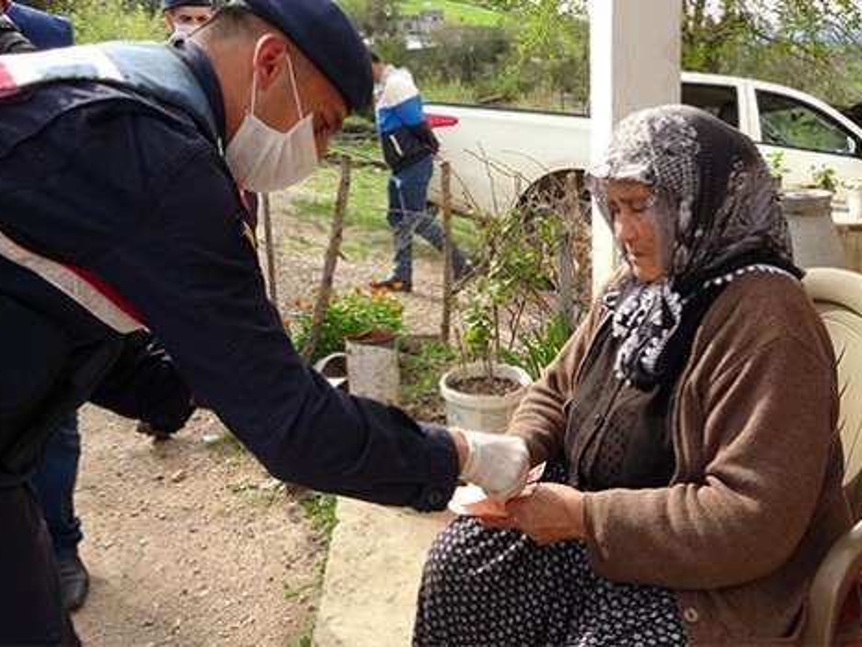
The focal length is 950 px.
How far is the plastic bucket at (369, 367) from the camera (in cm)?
417.6
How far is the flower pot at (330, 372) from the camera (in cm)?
469.9
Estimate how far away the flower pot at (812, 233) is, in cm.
362.3
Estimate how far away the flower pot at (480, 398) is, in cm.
365.8
